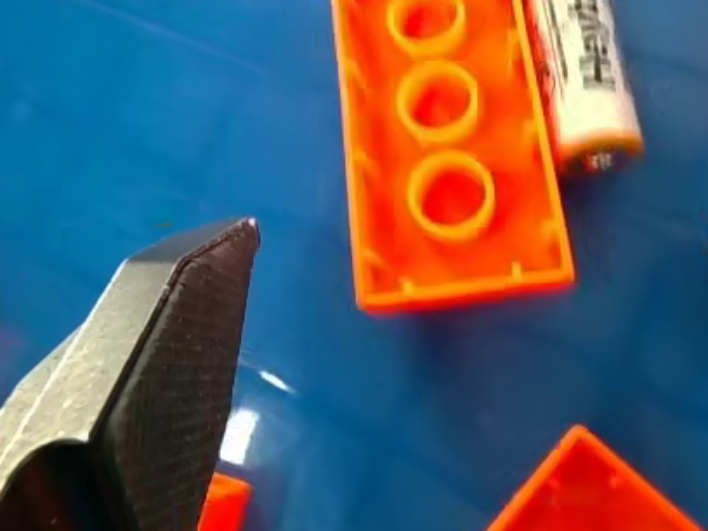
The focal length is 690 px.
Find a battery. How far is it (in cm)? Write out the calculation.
Location: (576, 19)
Edge pixels: (536, 28), (611, 13)
Span in the image = √((611 - 536)² + (28 - 13)²) = 76 px
Physical span ≈ 1.3 cm
Depth = focal length · physical span / span in the image = 690 · 1.3 / 76 = 11.8 cm
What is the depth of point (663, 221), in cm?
11.5
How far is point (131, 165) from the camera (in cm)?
13.8
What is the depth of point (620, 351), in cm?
11.0
